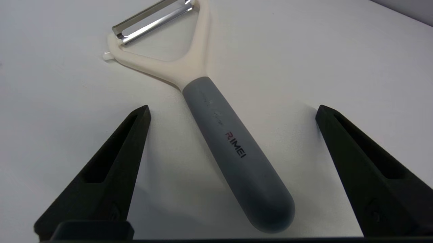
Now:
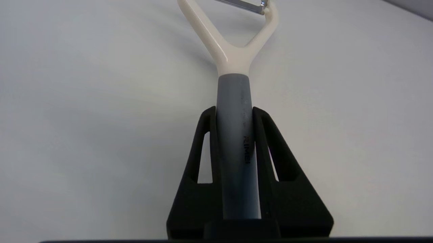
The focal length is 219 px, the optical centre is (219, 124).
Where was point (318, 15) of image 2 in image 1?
[316, 20]
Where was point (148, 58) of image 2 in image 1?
[115, 70]
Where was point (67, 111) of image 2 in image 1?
[12, 133]
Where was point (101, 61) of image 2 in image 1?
[59, 73]
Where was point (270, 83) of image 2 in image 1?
[260, 99]
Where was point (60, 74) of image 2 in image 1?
[6, 87]
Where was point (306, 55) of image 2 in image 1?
[302, 66]
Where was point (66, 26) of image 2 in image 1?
[18, 30]
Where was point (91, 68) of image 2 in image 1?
[46, 80]
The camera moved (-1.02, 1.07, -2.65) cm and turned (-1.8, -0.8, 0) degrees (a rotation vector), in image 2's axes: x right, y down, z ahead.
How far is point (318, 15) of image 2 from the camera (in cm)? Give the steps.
Match in image 1: (316, 20)
Lens distortion: small
Corrected for the turn = (316, 20) rotated by (1.8, 0.8, 0) degrees = (321, 11)
Disparity in y = 11 - 15 = -4 px, too small to triangulate
Depth ~ 17.3 cm
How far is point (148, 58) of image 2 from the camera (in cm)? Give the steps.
Match in image 1: (115, 70)
Lens distortion: small
Corrected for the turn = (115, 70) rotated by (1.8, 0.8, 0) degrees = (118, 63)
Disparity in x = 118 - 148 = -30 px
Pixels from centre = 118 - 219 = -101 px
Depth = (focal length * move right - pixels from centre * move ahead) / disparity = (219 * (-1.02) - (-101) * (-2.65)) / (-30) = (-223.38 - 267.65) / (-30) = -491.03 / (-30) = 16.4 cm
